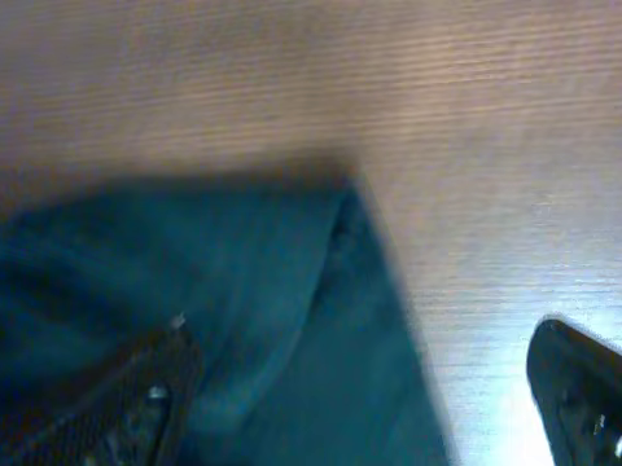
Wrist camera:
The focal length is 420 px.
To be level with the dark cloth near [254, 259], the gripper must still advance 0.075 m.
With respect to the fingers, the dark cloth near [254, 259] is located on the left.
